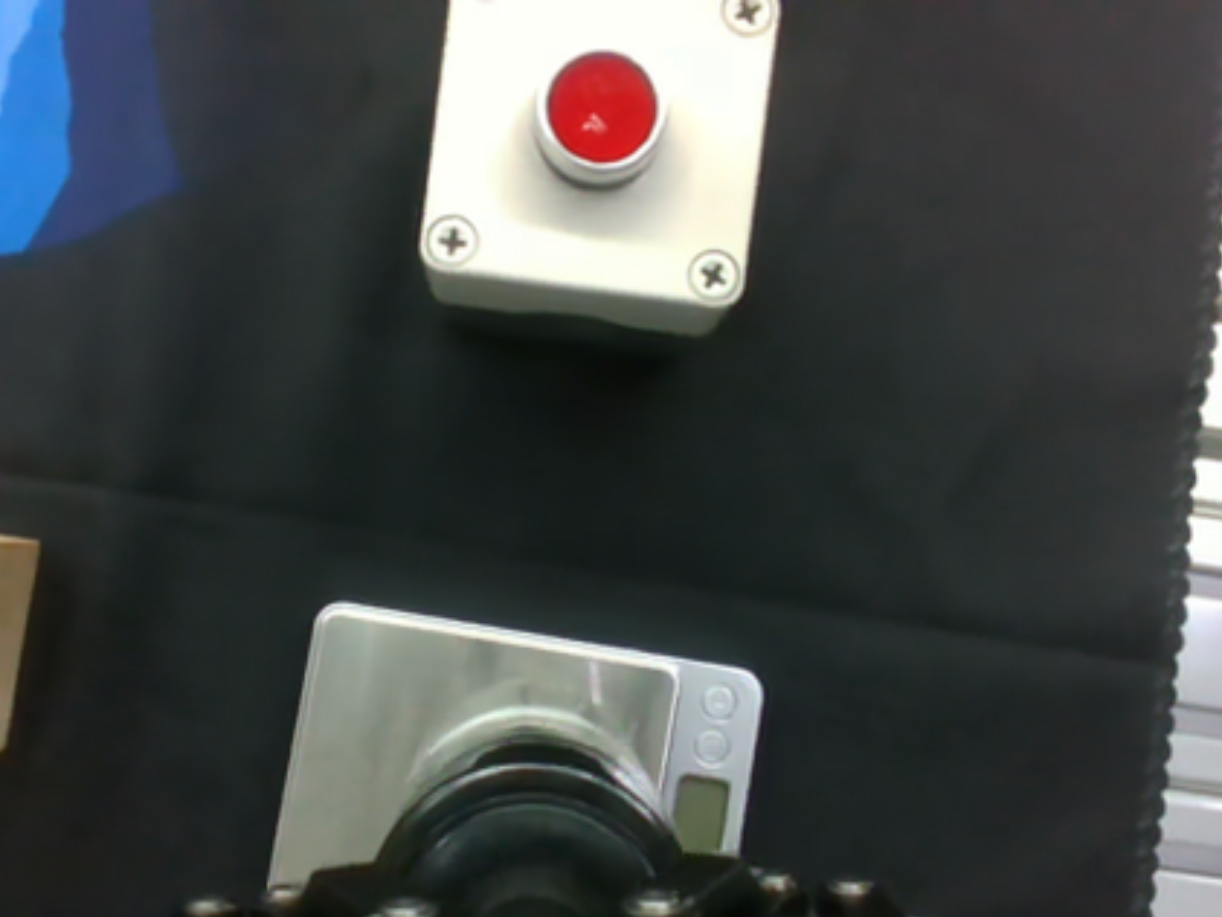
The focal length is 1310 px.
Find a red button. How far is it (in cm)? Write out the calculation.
Pixel: (599, 100)
Edge pixels: (563, 68), (641, 146)
Size in pixels = sqrt((641 - 563)^2 + (146 - 68)^2) = 110 px
Real size ≈ 2.4 cm
Distance from the camera = focal length * real size / size in pixels = 1310 * 2.4 / 110 = 28.6 cm
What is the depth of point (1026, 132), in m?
0.38
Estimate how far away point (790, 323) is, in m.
0.38
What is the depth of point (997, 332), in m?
0.38
